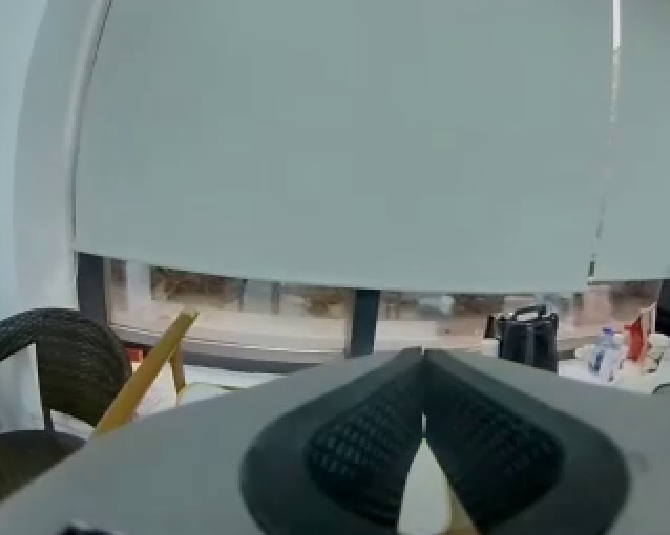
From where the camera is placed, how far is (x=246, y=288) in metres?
1.232

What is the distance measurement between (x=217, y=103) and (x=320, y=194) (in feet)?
1.205

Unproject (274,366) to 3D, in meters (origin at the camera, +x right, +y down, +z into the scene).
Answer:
(-0.207, 0.331, 1.104)

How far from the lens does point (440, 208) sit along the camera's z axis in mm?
863

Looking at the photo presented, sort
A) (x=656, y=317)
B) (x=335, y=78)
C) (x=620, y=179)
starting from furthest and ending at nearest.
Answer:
1. (x=656, y=317)
2. (x=620, y=179)
3. (x=335, y=78)

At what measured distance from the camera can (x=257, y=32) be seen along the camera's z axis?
714 mm

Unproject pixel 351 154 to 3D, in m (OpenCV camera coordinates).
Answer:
(0.037, -0.301, 0.814)

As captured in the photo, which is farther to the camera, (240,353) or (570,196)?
(240,353)

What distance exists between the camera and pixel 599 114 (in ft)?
2.543

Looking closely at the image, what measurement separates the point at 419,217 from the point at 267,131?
1.567 ft

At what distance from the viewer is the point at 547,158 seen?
0.822 m

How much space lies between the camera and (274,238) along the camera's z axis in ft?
2.881

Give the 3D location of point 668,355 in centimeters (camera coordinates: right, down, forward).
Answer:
(148.6, 52.5, 98.7)

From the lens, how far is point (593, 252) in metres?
0.930

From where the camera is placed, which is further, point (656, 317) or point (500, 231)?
point (656, 317)

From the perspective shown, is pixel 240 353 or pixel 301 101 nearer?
pixel 301 101

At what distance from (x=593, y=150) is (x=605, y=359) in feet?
2.797

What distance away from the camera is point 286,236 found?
0.877 metres

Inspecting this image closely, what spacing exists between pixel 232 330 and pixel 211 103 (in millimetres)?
815

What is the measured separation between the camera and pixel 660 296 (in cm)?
120.9

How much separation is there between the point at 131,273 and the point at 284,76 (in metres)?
0.976

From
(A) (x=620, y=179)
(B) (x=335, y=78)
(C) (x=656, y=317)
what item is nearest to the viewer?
(B) (x=335, y=78)

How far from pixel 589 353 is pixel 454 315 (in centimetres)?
62.4
